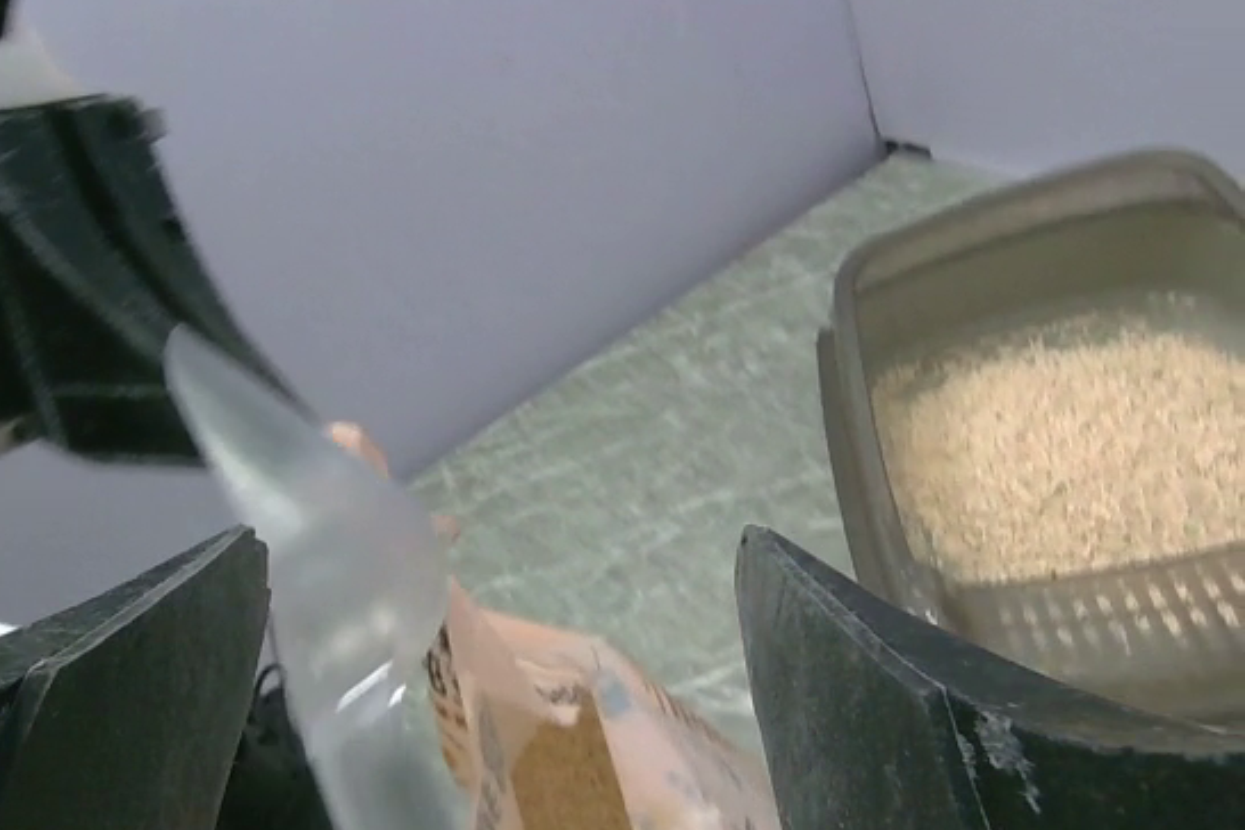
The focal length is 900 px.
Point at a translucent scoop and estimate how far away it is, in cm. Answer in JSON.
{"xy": [356, 555], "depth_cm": 20.1}
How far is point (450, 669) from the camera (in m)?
0.217
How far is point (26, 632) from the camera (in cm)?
9.8
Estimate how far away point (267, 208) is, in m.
0.716
